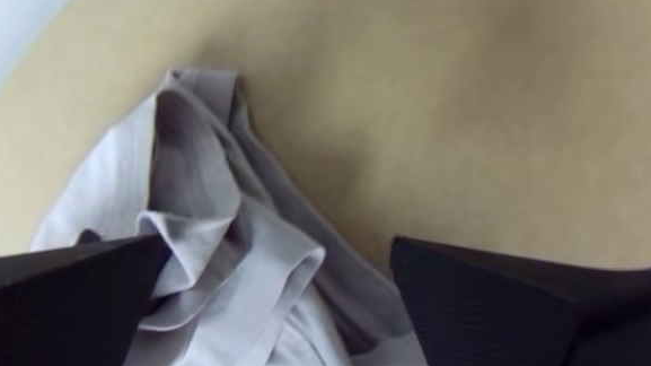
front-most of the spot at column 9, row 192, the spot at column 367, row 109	The spot at column 367, row 109.
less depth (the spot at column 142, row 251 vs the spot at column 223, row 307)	The spot at column 142, row 251.
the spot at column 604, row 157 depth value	6 inches.
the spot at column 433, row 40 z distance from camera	7 inches.
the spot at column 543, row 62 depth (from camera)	6 inches.
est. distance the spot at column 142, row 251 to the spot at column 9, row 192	11 inches.
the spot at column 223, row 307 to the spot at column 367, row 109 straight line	4 inches.
